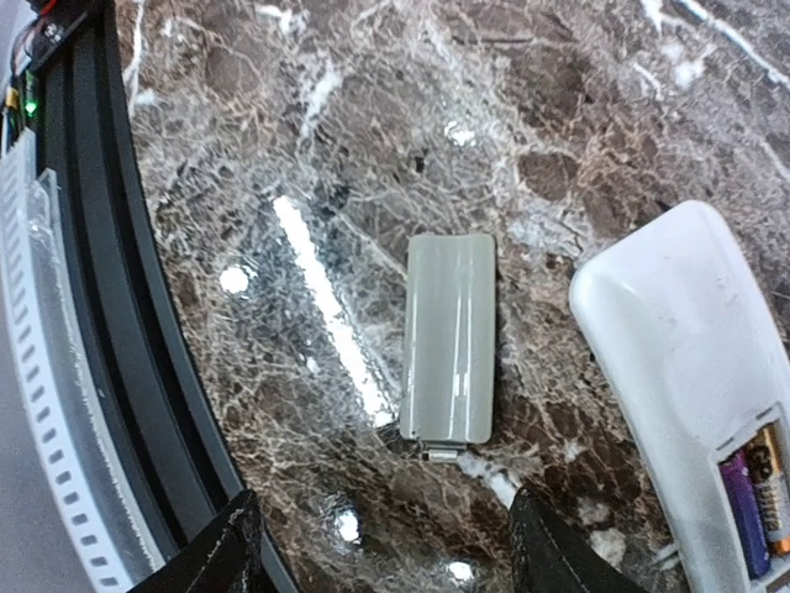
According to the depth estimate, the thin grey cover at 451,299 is 110 millimeters from the camera.
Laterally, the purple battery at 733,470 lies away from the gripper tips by 85 millimeters to the right.
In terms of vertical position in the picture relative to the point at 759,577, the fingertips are further up.
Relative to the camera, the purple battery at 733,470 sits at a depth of 72 millimeters.
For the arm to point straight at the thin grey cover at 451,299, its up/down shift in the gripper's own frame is 39 millimeters up.
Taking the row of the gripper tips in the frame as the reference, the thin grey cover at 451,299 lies above it.
